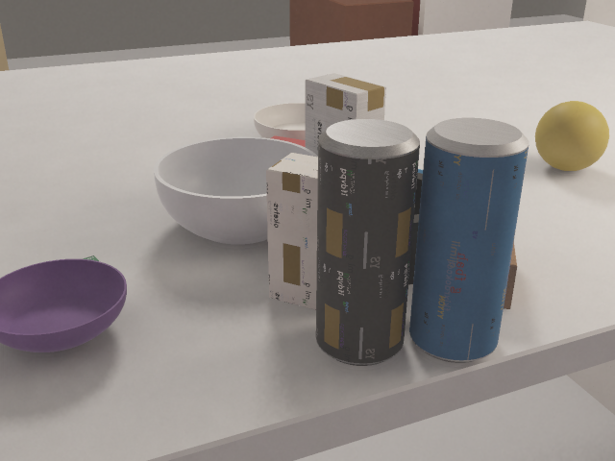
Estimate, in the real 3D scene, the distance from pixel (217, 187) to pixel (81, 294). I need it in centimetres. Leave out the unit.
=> 18.0
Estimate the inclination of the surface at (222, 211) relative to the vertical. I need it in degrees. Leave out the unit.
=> 5
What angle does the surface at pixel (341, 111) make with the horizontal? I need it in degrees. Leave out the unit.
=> 90
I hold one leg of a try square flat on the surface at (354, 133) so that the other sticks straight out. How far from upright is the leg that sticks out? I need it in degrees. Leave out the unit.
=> 0
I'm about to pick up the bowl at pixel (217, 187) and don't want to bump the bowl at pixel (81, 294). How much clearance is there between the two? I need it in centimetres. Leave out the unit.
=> 7.5
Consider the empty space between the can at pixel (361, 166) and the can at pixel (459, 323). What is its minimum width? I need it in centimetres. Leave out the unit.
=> 0.4
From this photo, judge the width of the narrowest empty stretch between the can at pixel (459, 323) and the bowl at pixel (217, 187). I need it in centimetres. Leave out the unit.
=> 12.2
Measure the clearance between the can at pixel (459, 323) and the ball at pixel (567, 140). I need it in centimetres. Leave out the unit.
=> 26.9
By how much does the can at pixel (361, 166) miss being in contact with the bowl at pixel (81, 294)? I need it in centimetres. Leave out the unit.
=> 11.5
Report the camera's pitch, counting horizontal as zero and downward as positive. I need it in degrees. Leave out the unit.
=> 27
